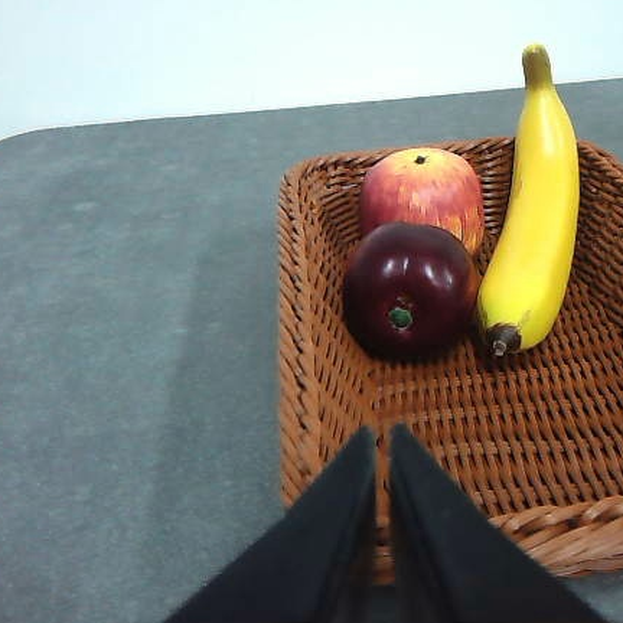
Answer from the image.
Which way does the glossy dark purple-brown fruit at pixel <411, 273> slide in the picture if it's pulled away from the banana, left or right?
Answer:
left
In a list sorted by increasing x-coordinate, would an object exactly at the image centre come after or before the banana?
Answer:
before
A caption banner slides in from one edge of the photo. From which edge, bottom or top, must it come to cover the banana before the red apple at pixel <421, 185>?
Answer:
bottom
